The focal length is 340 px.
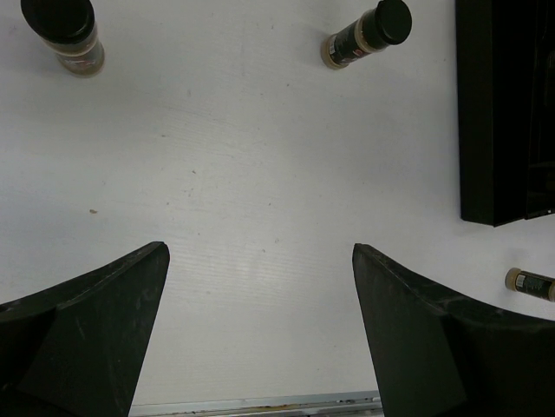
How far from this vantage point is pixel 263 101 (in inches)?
15.00

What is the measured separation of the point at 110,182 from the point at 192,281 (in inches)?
5.27

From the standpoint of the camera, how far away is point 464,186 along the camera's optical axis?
49.9 centimetres

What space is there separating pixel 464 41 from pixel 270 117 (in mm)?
300

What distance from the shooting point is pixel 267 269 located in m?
0.409

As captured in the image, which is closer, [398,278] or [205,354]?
[398,278]

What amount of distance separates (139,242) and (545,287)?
591 mm

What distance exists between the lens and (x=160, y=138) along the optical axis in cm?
34.7

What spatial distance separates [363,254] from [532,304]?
2.191ft

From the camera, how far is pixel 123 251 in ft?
1.139

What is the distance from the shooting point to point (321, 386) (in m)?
0.461

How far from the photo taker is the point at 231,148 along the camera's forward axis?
1.230 ft

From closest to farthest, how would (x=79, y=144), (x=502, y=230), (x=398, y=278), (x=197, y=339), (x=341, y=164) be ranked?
(x=398, y=278) < (x=79, y=144) < (x=197, y=339) < (x=341, y=164) < (x=502, y=230)

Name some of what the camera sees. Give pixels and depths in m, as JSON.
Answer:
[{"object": "small bottle", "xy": [531, 282], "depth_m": 0.540}]

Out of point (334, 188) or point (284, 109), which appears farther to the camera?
point (334, 188)

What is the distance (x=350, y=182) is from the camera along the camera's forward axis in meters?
0.436

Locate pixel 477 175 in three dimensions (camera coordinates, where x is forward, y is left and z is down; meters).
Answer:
(0.476, -0.291, -0.052)

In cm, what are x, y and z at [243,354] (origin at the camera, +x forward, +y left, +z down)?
(41.2, 3.4, 17.3)
